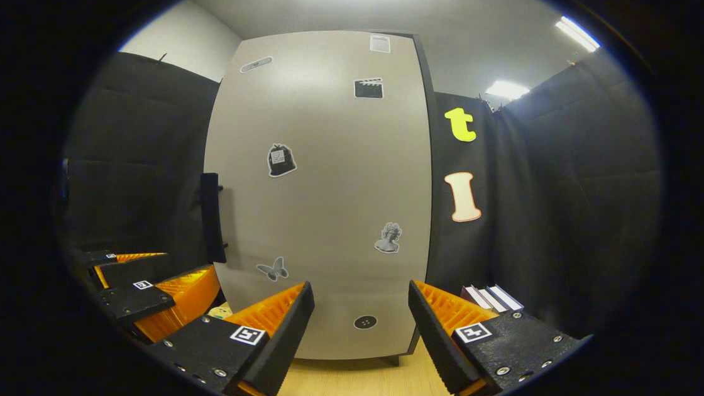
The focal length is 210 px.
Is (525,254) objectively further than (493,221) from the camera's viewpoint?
No

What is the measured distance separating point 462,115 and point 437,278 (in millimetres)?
1140

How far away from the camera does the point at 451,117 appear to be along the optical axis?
3.569 feet

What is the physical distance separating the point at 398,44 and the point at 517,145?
0.991 metres

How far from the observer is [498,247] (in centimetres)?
80.1

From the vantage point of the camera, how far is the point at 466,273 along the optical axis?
0.798 m

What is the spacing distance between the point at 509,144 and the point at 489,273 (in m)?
0.823

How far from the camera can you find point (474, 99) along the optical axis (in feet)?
3.640

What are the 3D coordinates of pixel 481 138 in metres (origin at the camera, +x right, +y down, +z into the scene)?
(0.800, -0.418, 1.012)

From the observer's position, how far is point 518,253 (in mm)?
691

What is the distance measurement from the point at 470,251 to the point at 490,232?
0.538ft

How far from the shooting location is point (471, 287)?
454mm

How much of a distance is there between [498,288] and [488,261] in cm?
50.0

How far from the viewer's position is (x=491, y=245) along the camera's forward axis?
32.23 inches

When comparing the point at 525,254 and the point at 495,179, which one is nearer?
the point at 525,254

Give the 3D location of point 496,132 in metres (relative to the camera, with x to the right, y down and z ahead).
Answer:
(0.907, -0.467, 0.958)

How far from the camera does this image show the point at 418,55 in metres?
0.279

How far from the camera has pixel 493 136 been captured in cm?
98.2

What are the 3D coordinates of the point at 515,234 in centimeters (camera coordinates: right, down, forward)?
(80.9, 20.9, 74.3)

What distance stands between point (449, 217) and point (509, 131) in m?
0.721
